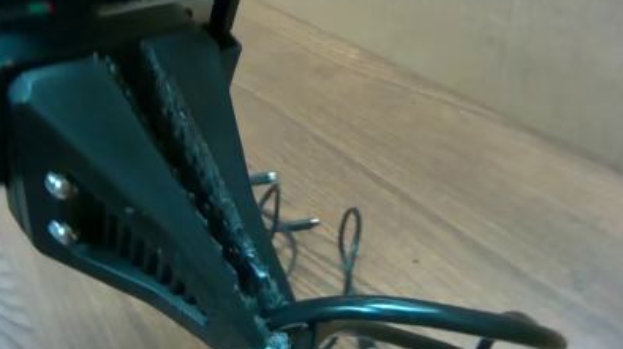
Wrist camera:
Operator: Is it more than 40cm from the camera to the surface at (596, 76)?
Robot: yes
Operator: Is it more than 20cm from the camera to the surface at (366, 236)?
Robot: yes
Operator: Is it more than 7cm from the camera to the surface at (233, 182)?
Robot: yes
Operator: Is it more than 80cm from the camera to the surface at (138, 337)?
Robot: no
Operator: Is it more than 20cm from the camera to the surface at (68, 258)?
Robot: no
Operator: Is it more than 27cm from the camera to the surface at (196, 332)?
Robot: no
